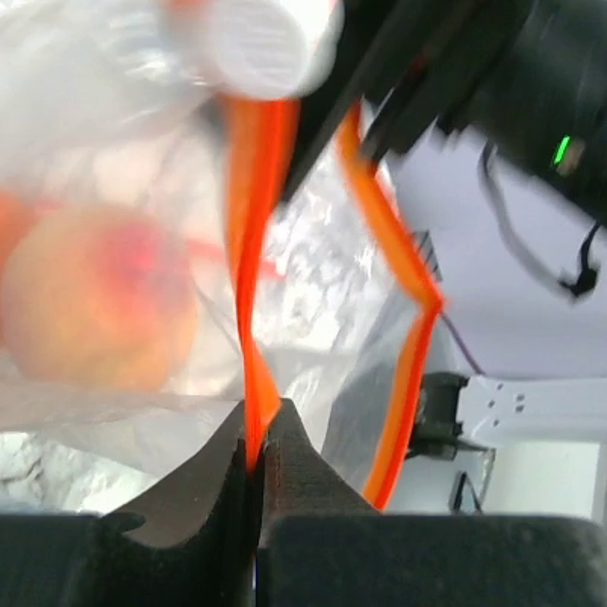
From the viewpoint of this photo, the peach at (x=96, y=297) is 38.4 centimetres away.
